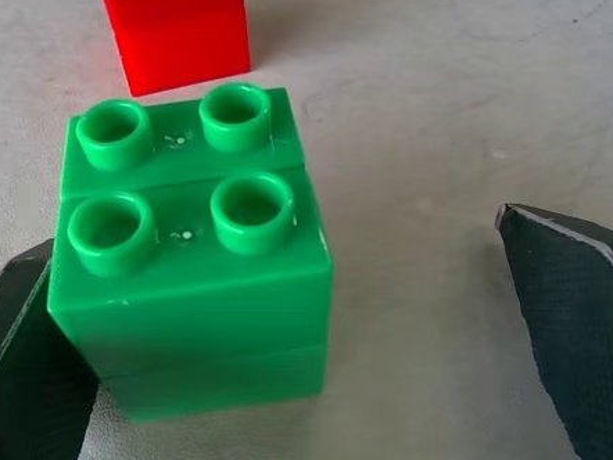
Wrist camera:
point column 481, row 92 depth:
12.8 centimetres.
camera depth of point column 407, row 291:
9.9 centimetres.
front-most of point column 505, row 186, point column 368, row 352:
Point column 368, row 352.
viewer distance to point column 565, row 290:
8.3 centimetres.
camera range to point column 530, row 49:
13.7 centimetres.
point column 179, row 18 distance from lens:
11.7 centimetres.
